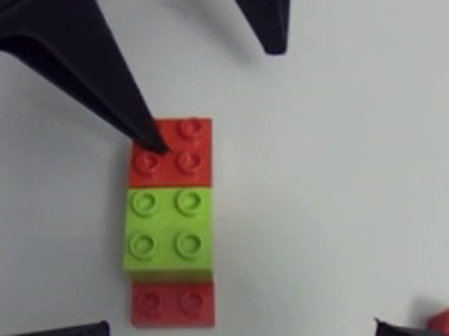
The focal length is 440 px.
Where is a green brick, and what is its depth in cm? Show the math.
Pixel: (169, 214)
Edges: (167, 189), (167, 279)
Span in pixels = 279 − 189 = 90 px
True span ≈ 3.2 cm
Depth = focal length × true span ÷ span in pixels = 440 × 3.2 ÷ 90 = 15.6 cm
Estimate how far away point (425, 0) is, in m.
0.26
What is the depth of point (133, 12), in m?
0.23
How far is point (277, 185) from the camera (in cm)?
19.3
